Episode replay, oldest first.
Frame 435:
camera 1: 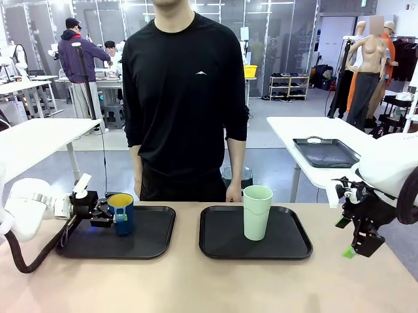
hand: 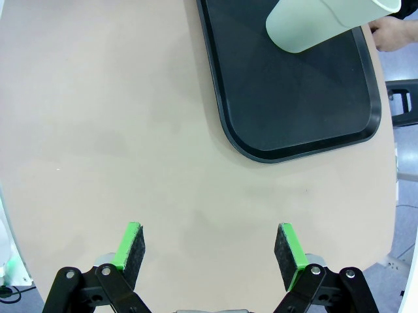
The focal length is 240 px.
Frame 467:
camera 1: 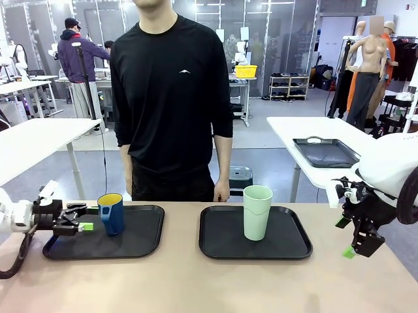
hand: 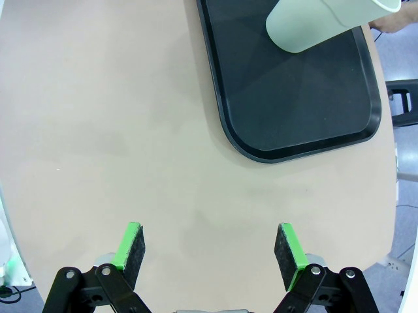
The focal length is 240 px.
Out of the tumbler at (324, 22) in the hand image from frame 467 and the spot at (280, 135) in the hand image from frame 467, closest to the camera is the tumbler at (324, 22) in the hand image from frame 467.
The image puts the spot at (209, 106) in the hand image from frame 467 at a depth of 264 millimeters.
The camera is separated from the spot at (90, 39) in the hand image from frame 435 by 231 millimeters.
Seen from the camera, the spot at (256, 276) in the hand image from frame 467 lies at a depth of 291 millimeters.
